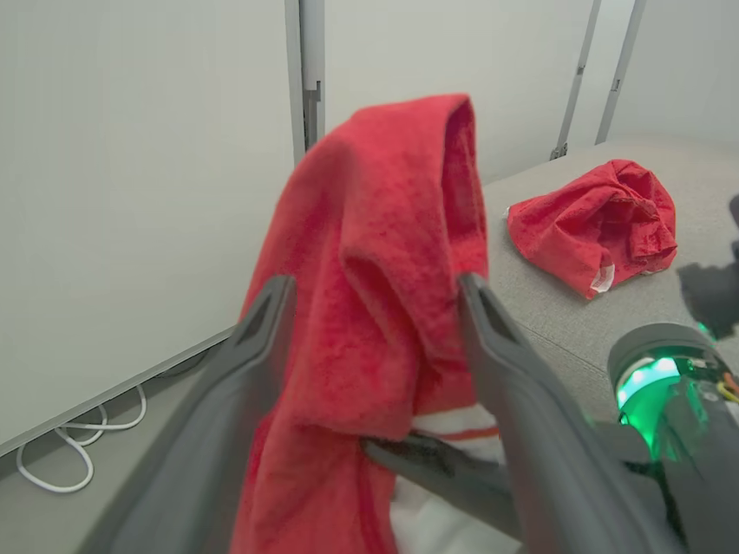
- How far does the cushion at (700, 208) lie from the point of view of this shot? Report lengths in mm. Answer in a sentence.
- The cushion at (700, 208) has a depth from the camera of 614 mm.
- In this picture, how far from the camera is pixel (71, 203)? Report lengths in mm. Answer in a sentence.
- The estimated depth of pixel (71, 203) from the camera is 544 mm.
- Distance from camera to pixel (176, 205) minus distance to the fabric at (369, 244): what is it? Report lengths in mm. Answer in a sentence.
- The camera's distance to pixel (176, 205) is greater than its distance to the fabric at (369, 244) by 545 mm.
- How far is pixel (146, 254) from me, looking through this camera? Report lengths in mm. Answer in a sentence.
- The z-distance from the camera to pixel (146, 254) is 642 mm.
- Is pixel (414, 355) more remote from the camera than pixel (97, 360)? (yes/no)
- no
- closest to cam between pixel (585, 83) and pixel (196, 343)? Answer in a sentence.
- When pixel (585, 83) and pixel (196, 343) are compared by distance to the camera, the closer is pixel (196, 343).
